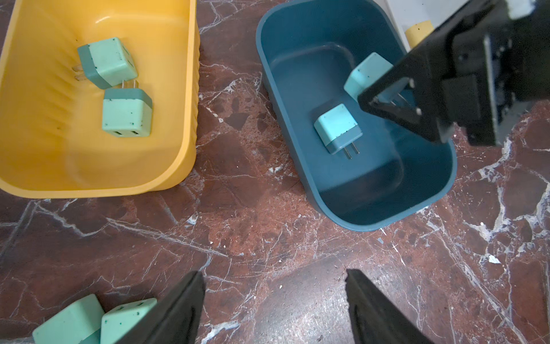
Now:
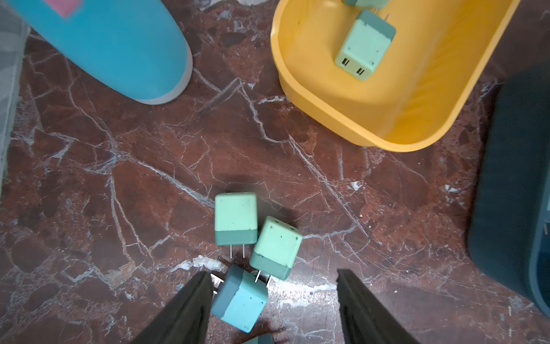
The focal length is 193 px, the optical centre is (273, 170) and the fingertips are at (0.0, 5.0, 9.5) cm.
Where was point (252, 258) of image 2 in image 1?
out of view
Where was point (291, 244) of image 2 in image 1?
[133, 323]
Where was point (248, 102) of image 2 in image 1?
[51, 215]
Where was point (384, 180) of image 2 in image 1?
[215, 199]
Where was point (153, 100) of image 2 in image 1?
out of view
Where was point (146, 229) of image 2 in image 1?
out of view
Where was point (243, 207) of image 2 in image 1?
[65, 323]
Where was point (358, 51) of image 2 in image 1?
[116, 122]
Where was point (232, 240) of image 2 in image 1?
out of view
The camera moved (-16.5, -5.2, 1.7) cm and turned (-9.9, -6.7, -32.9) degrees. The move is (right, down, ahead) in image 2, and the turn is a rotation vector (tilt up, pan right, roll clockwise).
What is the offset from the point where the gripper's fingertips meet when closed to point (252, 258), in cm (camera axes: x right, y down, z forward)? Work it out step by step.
Same point in image 1: out of view, so can't triangulate
Depth ≈ 18.8 cm
Right of the camera ≈ -2.0 cm
Down from the camera ≈ 8.0 cm
Offset = (right, down, depth) − fingertips = (-2.0, 8.0, 18.8) − (0.0, 5.0, 9.5) = (-2.0, 3.0, 9.3) cm
Would closing now pinch that exact spot? no
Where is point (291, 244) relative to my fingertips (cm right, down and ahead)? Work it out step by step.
Same point in image 1: (133, 323)
Lens distortion: small
Without the rotation = (133, 323) rotated by (9.9, 6.7, 32.9) degrees = (131, 191)
Disparity in x = 131 − 291 = -160 px
Pixels from centre = 131 − 273 = -142 px
Depth = (focal length × move right − pixels from centre × move ahead) ÷ disparity = (193 × (-16.5) − (-142) × 1.7) ÷ (-160) = (-3184.5 − (-241.4)) ÷ (-160) = -2943.1 ÷ (-160) = 18.4 cm
Right of the camera ≈ 1.7 cm
Down from the camera ≈ 6.6 cm
Offset = (right, down, depth) − fingertips = (1.7, 6.6, 18.4) − (0.0, 5.0, 9.5) = (1.7, 1.6, 8.9) cm
Would closing now pinch that exact spot? no
